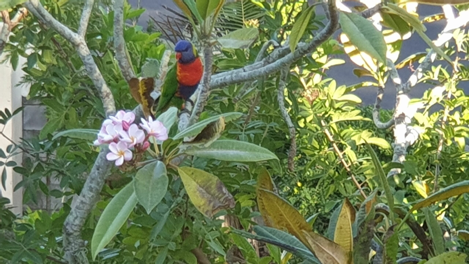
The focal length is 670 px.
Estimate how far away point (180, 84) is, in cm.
169.6
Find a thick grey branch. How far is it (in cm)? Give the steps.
Pixel: (84, 209)
Endpoints: (67, 260), (105, 149)
Span in pixels = sqrt((105 - 67)**2 + (260 - 149)**2) = 117 px
Actual span ~ 26.1 cm
Distance from the camera = focal length * actual span / span in pixels = 670 * 26.1 / 117 = 149.5 cm
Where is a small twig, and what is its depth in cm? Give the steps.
Pixel: (287, 117)
Endpoints: (281, 70), (293, 170)
Span in pixels = sqrt((293 - 281)**2 + (170 - 70)**2) = 101 px
Actual span ~ 26.0 cm
Distance from the camera = focal length * actual span / span in pixels = 670 * 26.0 / 101 = 172.5 cm
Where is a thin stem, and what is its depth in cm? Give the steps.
Pixel: (342, 159)
Endpoints: (321, 120), (365, 198)
Span in pixels = sqrt((365 - 321)**2 + (198 - 120)**2) = 90 px
Actual span ~ 26.6 cm
Distance from the camera = focal length * actual span / span in pixels = 670 * 26.6 / 90 = 198.0 cm
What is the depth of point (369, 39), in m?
1.190
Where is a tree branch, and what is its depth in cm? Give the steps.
Pixel: (403, 90)
Endpoints: (387, 175), (450, 7)
Span in pixels = sqrt((450 - 387)**2 + (175 - 7)**2) = 179 px
Actual span ~ 54.1 cm
Distance from the camera = focal length * actual span / span in pixels = 670 * 54.1 / 179 = 202.5 cm
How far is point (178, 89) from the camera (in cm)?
169.8
